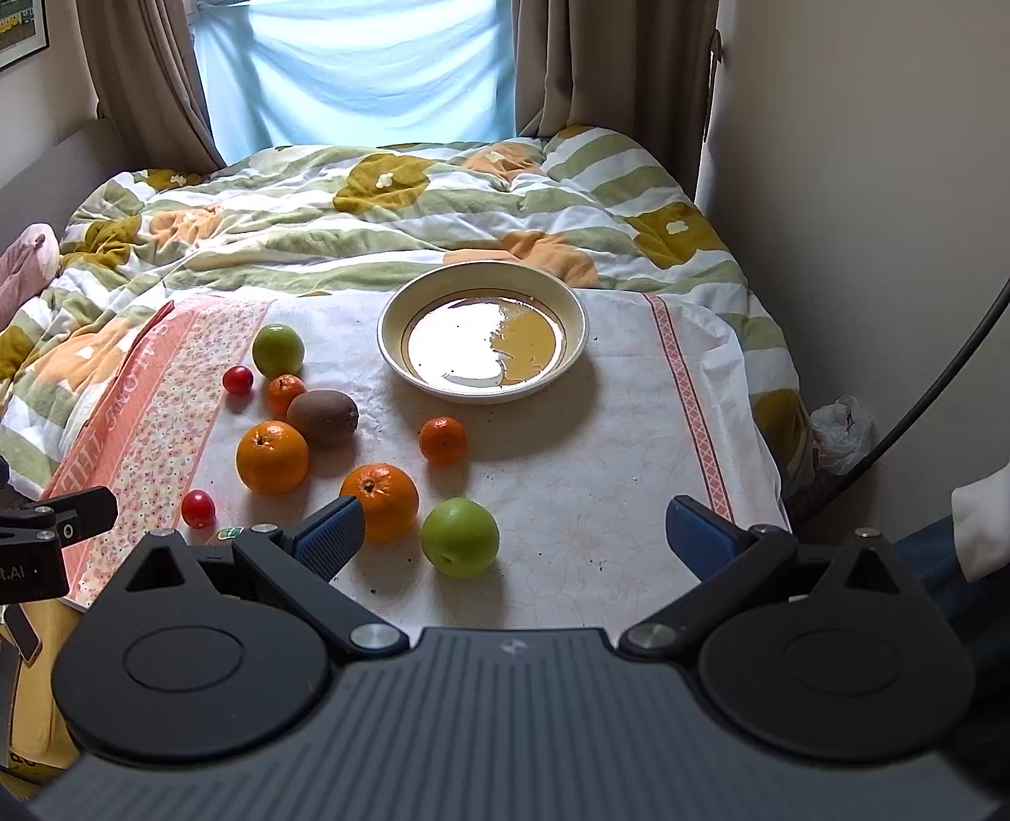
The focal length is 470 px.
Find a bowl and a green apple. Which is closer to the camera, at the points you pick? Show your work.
Bowl: pixel (485, 331), depth ≈ 46.9 cm
Green apple: pixel (457, 531), depth ≈ 28.7 cm
Compare the depths: 28.7 < 46.9
Answer: green apple
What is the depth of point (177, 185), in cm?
120.5
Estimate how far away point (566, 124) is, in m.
1.220
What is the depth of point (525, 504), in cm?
35.0
